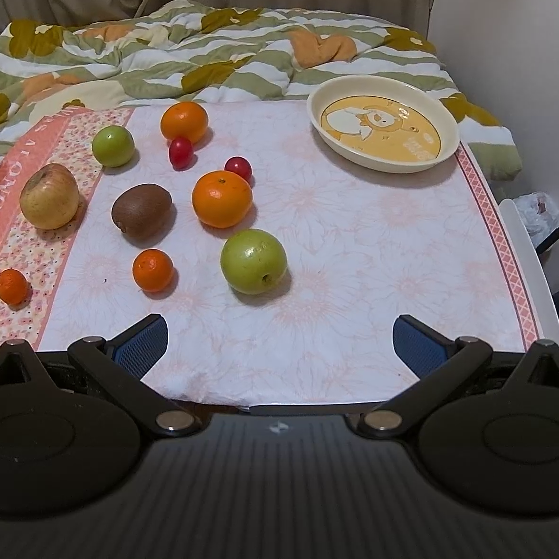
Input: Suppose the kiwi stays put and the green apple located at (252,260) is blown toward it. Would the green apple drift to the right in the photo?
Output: no
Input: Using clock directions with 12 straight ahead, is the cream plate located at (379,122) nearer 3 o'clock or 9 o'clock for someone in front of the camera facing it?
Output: 9 o'clock
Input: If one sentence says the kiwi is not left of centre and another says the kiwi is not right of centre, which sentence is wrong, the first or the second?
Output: the first
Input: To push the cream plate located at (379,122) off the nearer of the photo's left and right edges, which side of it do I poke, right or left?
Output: left
